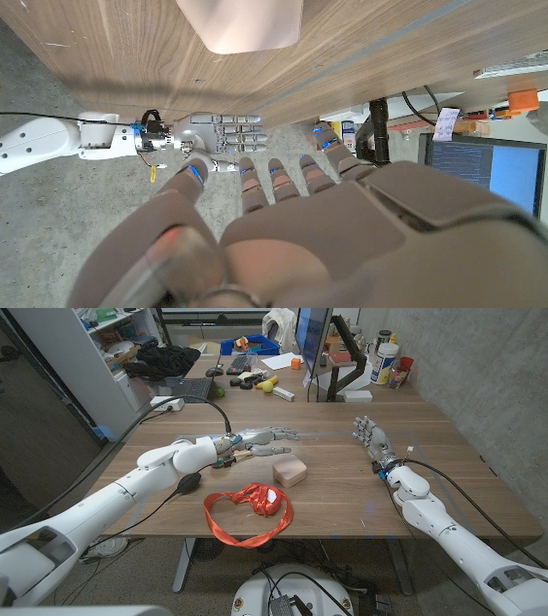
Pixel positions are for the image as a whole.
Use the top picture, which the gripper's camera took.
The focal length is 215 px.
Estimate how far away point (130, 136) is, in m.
0.46
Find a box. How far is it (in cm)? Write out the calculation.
Pixel: (239, 2)
Edges: (178, 6), (302, 6)
Size in pixels = 302 − 178 = 124 px
Actual size ≈ 9.7 cm
Distance from the camera = focal length × actual size / size in pixels = 215 × 9.7 / 124 = 16.8 cm
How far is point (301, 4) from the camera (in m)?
0.17
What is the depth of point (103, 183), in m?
0.78
